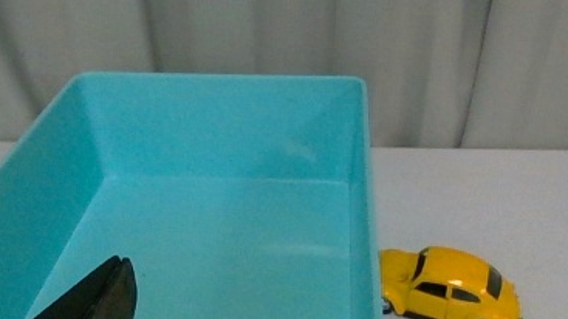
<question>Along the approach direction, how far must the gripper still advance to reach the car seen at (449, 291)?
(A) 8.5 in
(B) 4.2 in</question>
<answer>(A) 8.5 in</answer>
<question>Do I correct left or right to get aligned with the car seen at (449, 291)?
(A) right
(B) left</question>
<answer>(A) right</answer>
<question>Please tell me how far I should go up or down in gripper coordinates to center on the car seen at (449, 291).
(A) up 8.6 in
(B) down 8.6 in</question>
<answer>(B) down 8.6 in</answer>
